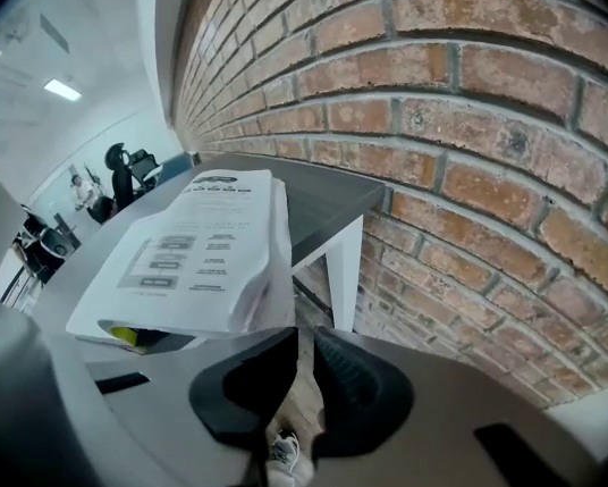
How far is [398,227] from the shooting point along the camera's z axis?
0.242 m

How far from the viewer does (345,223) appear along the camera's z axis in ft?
0.623

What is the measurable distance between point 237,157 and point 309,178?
0.422 meters

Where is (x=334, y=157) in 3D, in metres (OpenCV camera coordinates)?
(0.049, -0.143, 0.266)

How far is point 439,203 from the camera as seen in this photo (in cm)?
17.2

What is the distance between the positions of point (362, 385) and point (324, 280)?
0.570m

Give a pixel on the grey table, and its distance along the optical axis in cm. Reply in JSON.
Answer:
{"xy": [326, 207], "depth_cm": 19.3}

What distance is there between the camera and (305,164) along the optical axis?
32.9 cm

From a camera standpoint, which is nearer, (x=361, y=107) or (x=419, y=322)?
(x=361, y=107)

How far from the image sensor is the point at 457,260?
18.3cm

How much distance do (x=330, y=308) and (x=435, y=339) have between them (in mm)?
494

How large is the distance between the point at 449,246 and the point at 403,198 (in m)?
0.090

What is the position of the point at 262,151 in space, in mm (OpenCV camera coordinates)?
(-117, -259, 447)

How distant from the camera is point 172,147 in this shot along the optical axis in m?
3.096

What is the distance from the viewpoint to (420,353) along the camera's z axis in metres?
0.065

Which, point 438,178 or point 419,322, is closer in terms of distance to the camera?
point 438,178

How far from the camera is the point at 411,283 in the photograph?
0.906 ft

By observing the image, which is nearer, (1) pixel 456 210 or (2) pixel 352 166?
(1) pixel 456 210
